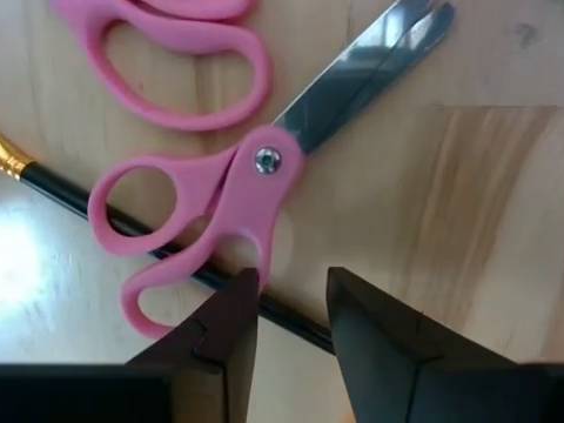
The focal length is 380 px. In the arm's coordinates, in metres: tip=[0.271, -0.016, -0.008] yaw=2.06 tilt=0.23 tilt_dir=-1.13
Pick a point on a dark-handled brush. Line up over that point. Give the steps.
Dark-handled brush: pixel (56, 182)
Going straight down, the gripper lands at: (299, 266)
Gap right in the image ≈ -0.081 m
Gap up in the image ≈ 0.023 m
Image right, in the arm's axes = (cos(yaw), sin(yaw)) = (cos(2.06), sin(2.06)) = (-0.470, 0.883)
Image up, in the arm's axes = (-sin(yaw), cos(yaw)) = (-0.883, -0.470)
Move = gap right × image right + gap up × image up = -0.081 × (-0.470, 0.883) + 0.023 × (-0.883, -0.470) = (0.018, -0.082) m
Target = tip + move = (0.271, -0.016) + (0.018, -0.082) = (0.289, -0.098) m
Length of the move = √(0.018² + (-0.082)²) = 0.084 m
Already lined up (within 0.02 m)? 0.084 ≥ 0.02, so no
